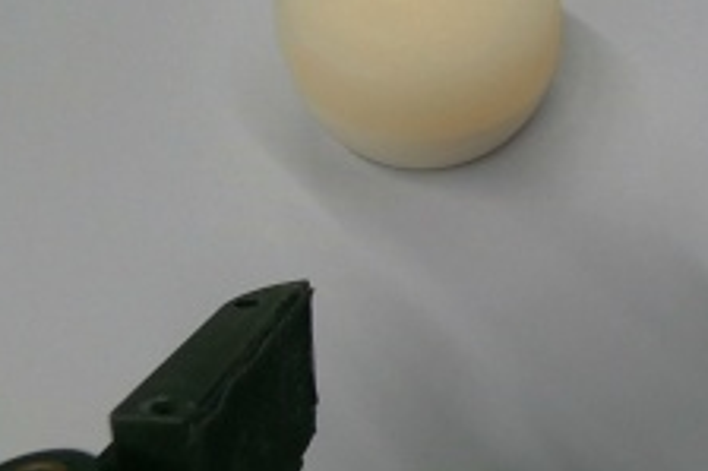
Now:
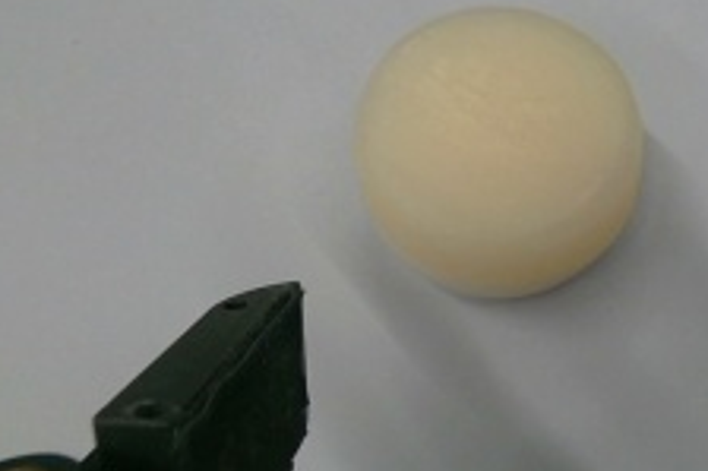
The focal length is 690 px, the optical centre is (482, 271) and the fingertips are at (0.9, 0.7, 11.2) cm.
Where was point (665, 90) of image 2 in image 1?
out of view
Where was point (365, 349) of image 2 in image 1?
[328, 259]
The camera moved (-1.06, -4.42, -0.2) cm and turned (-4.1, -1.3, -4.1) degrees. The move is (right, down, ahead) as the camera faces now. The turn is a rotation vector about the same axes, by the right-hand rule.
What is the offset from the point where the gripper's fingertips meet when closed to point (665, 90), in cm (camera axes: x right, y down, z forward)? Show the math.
In image 1: out of view, so can't triangulate
Estimated depth: about 18.8 cm
Right of the camera = (x - centre x) * depth / focal length = (665 - 482) * 18.8 / 690 = 5.0 cm
Down from the camera = (y - centre y) * depth / focal length = (90 - 271) * 18.8 / 690 = -4.9 cm
From the fingertips = (right, down, depth) - fingertips = (5.0, -4.9, 18.8) - (0.9, 0.7, 11.2) = (4.1, -5.6, 7.6) cm
Would the fingertips close on that exact spot? no
